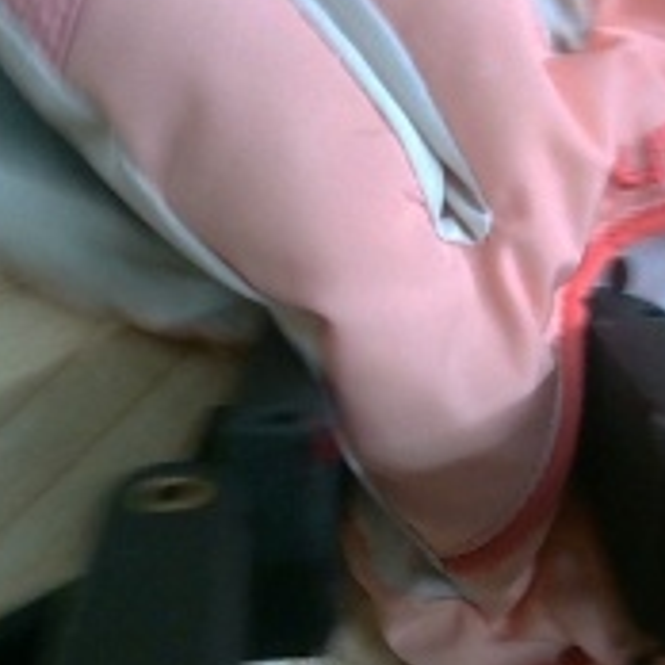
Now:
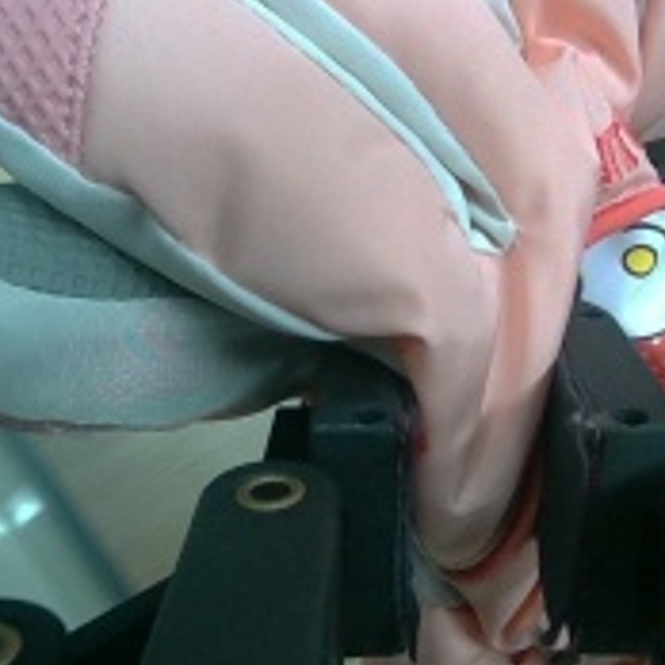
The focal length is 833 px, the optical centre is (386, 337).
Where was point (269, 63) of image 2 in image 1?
moved
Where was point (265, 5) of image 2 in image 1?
moved
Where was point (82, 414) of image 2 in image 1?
moved
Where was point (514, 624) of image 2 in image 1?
moved
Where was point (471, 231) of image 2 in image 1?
moved
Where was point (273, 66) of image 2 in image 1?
moved
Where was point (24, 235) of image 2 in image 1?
moved
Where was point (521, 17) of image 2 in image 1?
moved
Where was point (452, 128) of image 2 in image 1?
moved
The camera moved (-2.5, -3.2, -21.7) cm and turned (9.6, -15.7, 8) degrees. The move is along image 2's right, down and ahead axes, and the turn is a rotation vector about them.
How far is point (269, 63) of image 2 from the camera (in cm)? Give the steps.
In image 1: it moved, so can't triangulate
Depth by eye ≈ 7.2 cm
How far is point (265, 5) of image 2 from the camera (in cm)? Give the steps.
In image 1: it moved, so can't triangulate
Depth by eye ≈ 7.4 cm
